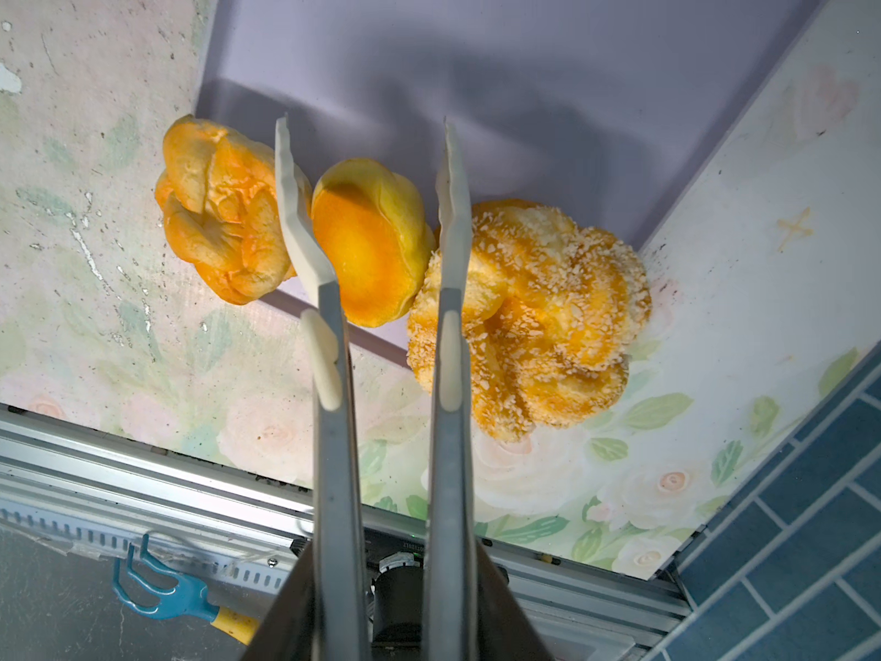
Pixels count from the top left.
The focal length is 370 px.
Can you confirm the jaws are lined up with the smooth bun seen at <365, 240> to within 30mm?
No

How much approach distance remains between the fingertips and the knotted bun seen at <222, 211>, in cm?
About 14.5cm, forward only.

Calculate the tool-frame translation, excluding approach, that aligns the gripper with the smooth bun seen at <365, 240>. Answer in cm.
It's 0.9cm to the left and 4.8cm up in the gripper's frame.

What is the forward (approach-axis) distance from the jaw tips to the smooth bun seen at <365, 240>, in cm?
About 12.8cm along the axis.

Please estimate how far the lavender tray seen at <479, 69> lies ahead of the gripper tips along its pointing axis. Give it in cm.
Roughly 18.3cm ahead of the tips.

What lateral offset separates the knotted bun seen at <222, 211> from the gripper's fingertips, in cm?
Just about 8.5cm to the left.

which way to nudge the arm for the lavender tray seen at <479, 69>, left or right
Easy: right.

